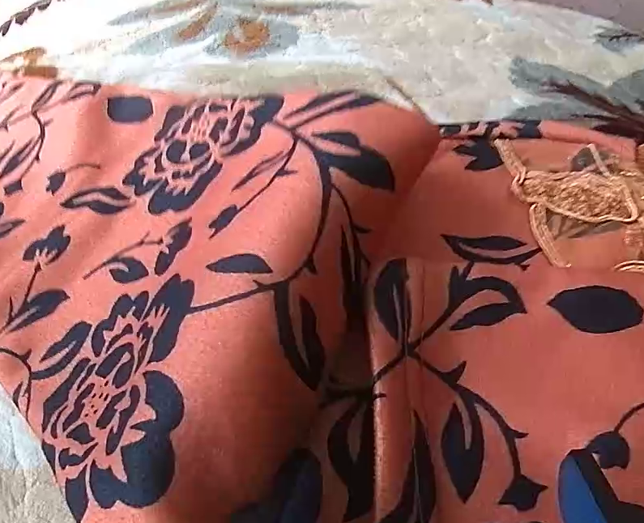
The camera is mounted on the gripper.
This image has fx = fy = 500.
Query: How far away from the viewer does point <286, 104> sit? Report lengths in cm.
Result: Around 18.8 centimetres
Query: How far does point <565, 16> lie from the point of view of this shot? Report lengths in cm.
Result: Around 31.8 centimetres
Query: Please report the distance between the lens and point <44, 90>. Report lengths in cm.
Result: Around 25.8 centimetres
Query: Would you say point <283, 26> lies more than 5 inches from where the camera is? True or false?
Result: True
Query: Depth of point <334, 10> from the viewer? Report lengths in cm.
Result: Around 30.2 centimetres
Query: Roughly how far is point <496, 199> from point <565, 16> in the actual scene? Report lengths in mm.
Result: Around 241 millimetres
